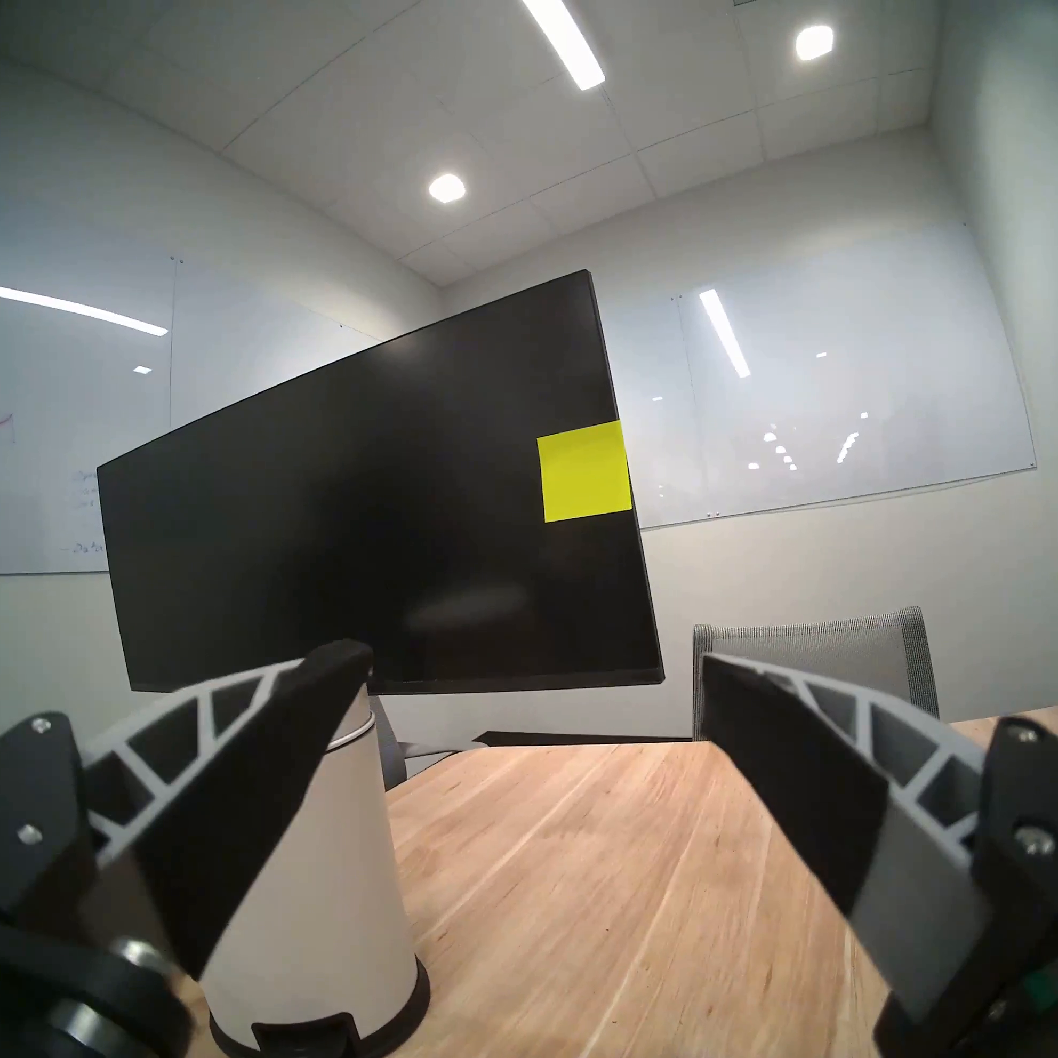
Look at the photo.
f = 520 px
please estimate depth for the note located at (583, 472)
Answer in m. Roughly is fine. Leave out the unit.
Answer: 0.44
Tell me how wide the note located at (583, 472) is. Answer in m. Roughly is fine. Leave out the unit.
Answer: 0.08
